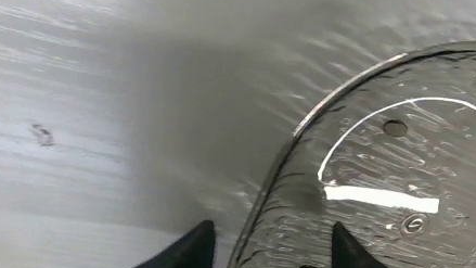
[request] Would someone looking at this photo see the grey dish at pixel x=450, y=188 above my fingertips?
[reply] yes
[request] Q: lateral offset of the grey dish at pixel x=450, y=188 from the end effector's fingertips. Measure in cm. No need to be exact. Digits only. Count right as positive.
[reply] 6
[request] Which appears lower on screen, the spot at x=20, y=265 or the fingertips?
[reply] the spot at x=20, y=265
